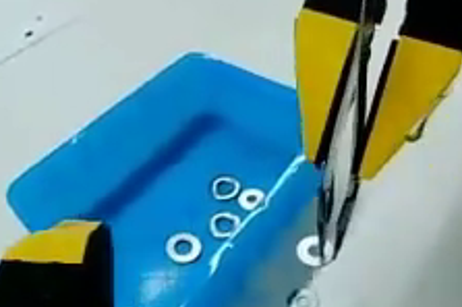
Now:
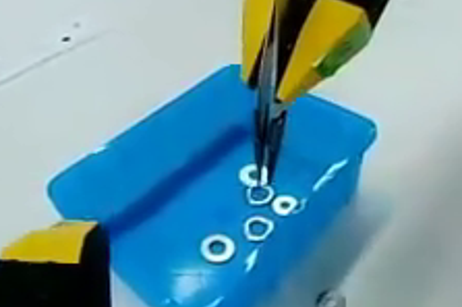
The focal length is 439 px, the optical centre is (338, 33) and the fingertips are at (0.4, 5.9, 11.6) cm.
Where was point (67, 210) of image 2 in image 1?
[27, 212]
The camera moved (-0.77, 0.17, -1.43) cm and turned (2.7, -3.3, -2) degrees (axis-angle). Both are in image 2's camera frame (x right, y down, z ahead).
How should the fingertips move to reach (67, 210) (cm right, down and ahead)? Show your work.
Same point in image 1: (27, 212)
Lens distortion: too large to triangulate
Depth by eye ≈ 19.1 cm
Right of the camera ≈ -14.8 cm
Down from the camera ≈ 9.6 cm
From the fingertips = (right, down, depth) - fingertips = (-14.8, 9.6, 19.1) - (0.4, 5.9, 11.6) = (-15.2, 3.7, 7.5) cm
Is that point where the fingertips would close? no
